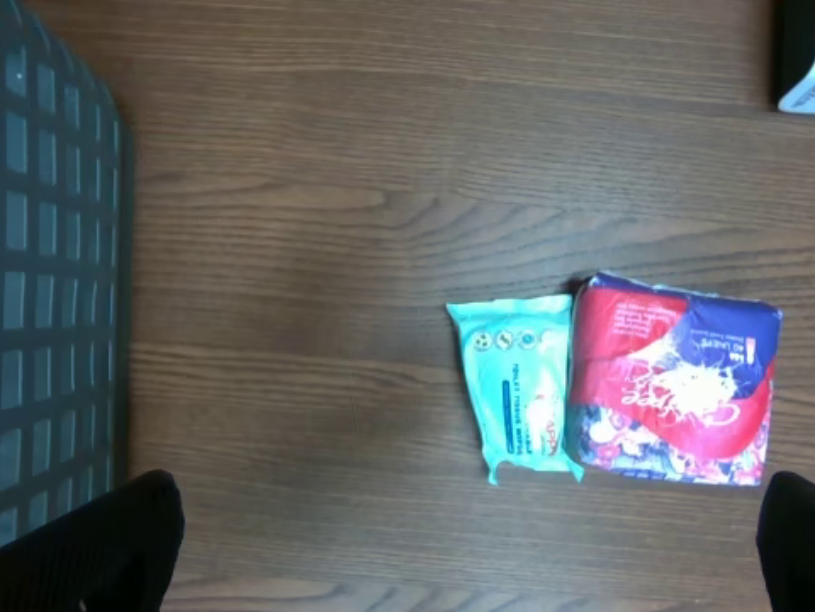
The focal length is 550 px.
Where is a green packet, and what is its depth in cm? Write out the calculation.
Location: (513, 330)
Edges: (509, 300), (519, 465)
Apparent span = sqrt((519 - 509)**2 + (465 - 300)**2) = 165 px
Actual span ~ 11.4 cm
Depth = focal length * actual span / apparent span = 550 * 11.4 / 165 = 38.0 cm
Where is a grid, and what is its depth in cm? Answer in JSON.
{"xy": [22, 170], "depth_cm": 25.8}
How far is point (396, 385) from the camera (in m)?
0.401
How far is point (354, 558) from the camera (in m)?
0.398
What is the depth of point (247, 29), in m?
0.402
